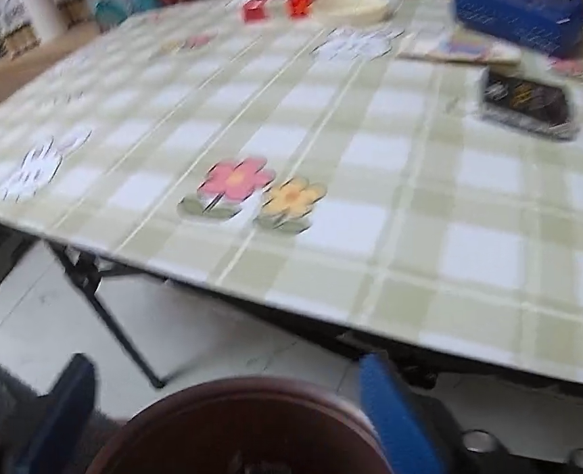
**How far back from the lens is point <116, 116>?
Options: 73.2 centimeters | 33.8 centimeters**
33.8 centimeters

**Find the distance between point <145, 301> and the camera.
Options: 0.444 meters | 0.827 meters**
0.827 meters

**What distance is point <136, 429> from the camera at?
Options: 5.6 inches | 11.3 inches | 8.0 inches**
11.3 inches

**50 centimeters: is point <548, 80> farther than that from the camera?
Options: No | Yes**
No

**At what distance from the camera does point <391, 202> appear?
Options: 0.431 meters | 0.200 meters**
0.200 meters

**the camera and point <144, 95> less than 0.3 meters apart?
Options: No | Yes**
No

